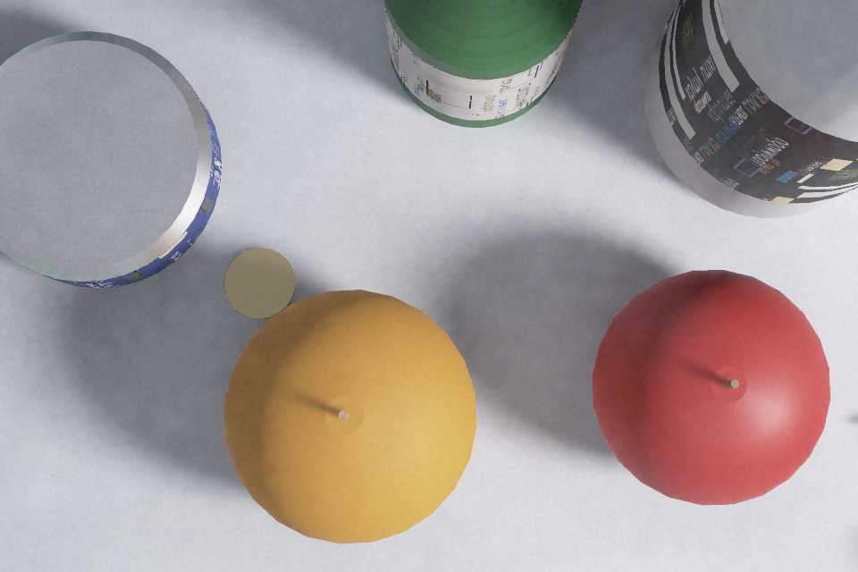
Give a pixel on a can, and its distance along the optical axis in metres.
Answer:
[102,160], 0.560 metres

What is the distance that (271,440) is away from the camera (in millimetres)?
517

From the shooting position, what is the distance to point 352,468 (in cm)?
51.3

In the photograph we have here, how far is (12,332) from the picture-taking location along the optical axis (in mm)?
591

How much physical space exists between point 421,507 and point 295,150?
0.142m

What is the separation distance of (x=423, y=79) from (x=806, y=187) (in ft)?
0.413

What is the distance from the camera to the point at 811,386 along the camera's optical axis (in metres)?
0.526

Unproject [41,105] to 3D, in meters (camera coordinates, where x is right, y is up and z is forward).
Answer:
(-0.130, 0.060, 0.562)

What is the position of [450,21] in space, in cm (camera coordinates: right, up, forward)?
(0.6, 7.7, 48.7)

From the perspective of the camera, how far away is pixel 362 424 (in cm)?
51.2

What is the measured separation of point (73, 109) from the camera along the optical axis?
0.562 m

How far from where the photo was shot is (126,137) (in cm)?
56.1

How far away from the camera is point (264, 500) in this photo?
1.744 ft

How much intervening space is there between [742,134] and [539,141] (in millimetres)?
121

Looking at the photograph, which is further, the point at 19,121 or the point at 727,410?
the point at 19,121

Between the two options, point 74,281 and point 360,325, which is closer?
point 360,325

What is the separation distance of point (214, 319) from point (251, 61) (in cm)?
9.3

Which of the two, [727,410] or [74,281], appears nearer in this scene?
[727,410]
